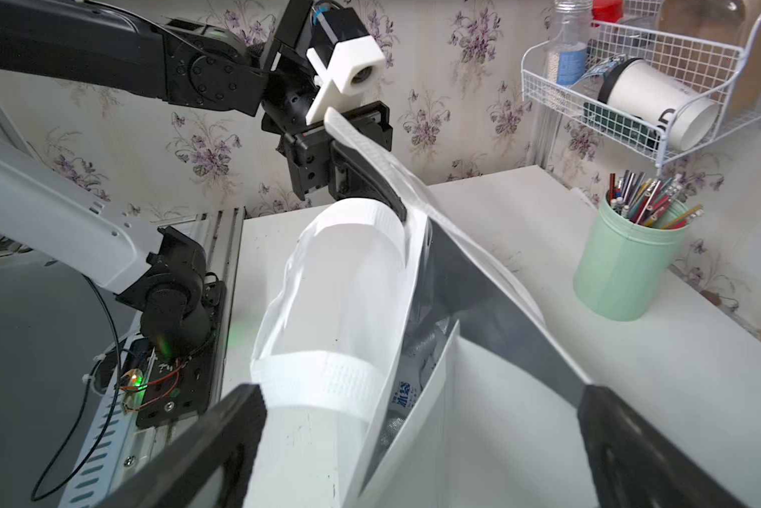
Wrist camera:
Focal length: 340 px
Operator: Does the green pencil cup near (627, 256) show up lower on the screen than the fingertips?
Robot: no
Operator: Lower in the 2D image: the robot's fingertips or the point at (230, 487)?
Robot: the point at (230, 487)
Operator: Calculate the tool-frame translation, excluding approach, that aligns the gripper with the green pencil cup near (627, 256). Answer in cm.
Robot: right by 27 cm, down by 16 cm
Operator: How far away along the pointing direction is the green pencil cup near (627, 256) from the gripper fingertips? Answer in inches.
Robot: 12 in
